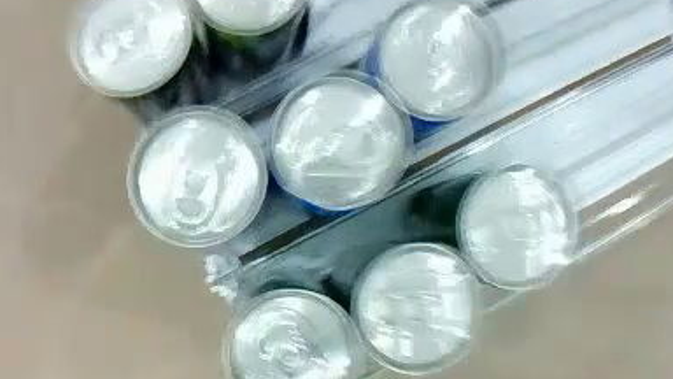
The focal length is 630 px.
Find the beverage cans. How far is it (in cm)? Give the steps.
Position in the image: (337, 141)
Opposite edges: (272, 171), (408, 114)
Size in pixels = √((408 - 272)² + (171 - 114)²) = 147 px
Real size ≈ 5.6 cm
Distance = focal length × real size / size in pixels = 630 × 5.6 / 147 = 24.0 cm
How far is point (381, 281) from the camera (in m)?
0.24
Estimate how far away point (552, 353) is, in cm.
39.9
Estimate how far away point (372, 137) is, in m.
0.24
